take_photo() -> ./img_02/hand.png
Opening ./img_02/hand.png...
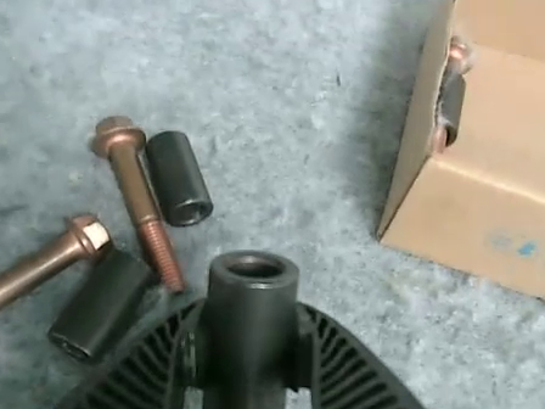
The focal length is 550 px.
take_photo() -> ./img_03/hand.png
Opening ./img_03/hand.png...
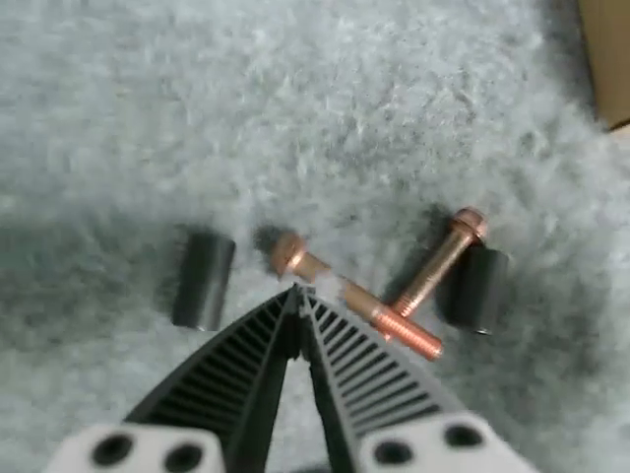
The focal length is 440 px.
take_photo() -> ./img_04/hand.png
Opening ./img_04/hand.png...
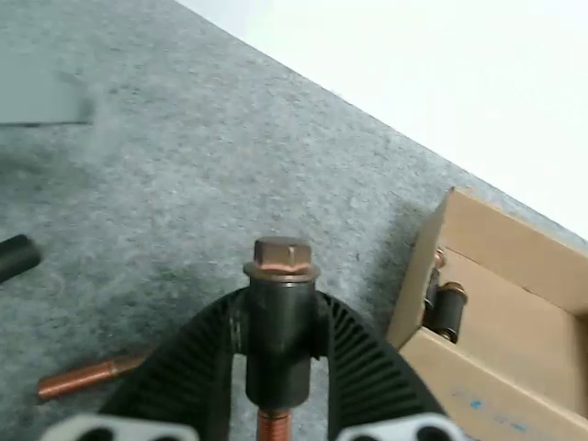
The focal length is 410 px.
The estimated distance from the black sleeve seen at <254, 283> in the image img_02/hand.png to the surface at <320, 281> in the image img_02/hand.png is 9.6 cm.
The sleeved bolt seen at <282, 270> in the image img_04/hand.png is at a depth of 11.5 cm.
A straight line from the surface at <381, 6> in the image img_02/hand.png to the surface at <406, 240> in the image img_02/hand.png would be 16.0 cm long.
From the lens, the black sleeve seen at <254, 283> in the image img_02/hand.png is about 11.3 cm away.
